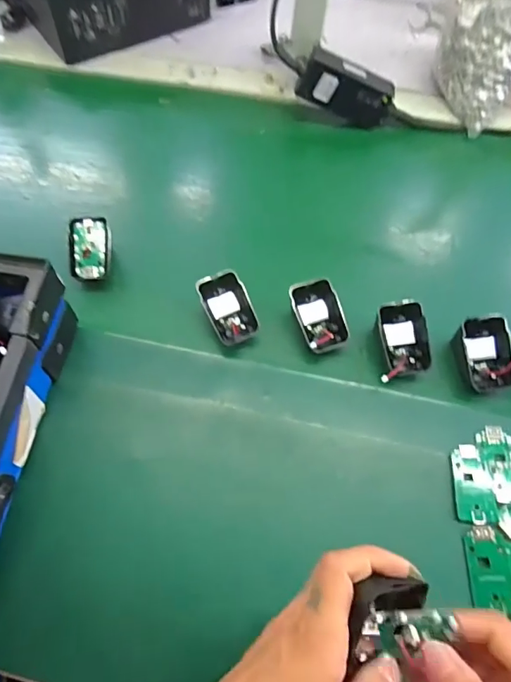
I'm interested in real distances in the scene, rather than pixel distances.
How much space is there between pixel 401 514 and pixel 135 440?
0.245m

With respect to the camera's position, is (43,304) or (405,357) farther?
(405,357)

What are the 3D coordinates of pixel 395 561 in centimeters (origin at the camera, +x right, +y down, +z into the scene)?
(7.5, 11.9, 24.9)

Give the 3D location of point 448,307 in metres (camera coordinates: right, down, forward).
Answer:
(0.284, -0.045, 0.722)

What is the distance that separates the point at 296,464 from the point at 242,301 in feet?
0.551

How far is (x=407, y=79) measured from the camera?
0.691m

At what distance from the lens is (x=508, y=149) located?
68.2 centimetres

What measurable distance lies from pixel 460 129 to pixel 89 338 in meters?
0.551

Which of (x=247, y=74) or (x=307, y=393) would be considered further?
(x=247, y=74)

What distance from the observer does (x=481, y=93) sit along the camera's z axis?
2.074 ft

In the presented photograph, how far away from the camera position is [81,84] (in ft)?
2.166

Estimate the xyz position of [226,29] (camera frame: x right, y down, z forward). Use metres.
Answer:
(-0.047, -0.474, 0.751)

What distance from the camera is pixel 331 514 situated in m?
0.413

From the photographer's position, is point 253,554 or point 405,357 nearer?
point 253,554

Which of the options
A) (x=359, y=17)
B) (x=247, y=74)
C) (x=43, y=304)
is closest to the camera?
(x=43, y=304)

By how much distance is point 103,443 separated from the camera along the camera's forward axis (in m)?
0.411

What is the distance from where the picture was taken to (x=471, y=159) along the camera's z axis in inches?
27.00

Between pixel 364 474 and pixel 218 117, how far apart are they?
510mm

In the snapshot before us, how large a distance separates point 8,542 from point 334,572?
28.3 cm

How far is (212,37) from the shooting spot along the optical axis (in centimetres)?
74.0

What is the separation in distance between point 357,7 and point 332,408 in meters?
0.741

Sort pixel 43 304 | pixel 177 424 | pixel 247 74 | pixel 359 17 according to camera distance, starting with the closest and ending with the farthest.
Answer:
pixel 43 304 < pixel 177 424 < pixel 247 74 < pixel 359 17

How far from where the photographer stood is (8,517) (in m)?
0.371
